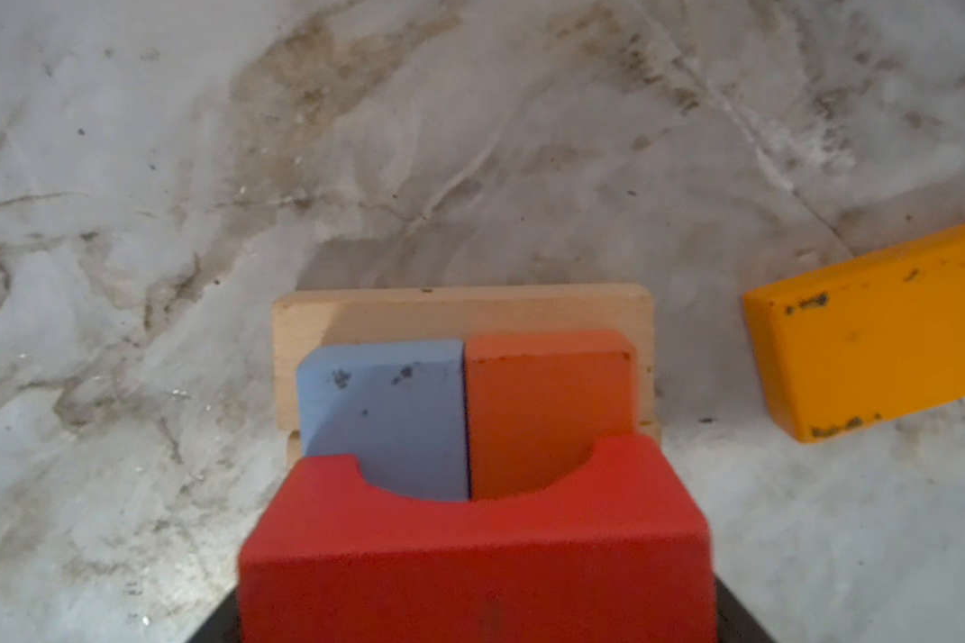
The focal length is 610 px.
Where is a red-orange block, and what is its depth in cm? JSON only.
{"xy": [550, 410], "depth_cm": 10.4}
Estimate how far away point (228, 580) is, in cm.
13.8
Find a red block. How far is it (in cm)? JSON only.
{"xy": [478, 621], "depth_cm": 7.5}
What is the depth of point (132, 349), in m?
0.134
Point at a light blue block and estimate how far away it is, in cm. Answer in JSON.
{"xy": [386, 414], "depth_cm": 10.4}
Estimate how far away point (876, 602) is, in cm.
13.8
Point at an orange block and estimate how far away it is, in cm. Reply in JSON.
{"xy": [919, 327], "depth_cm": 11.9}
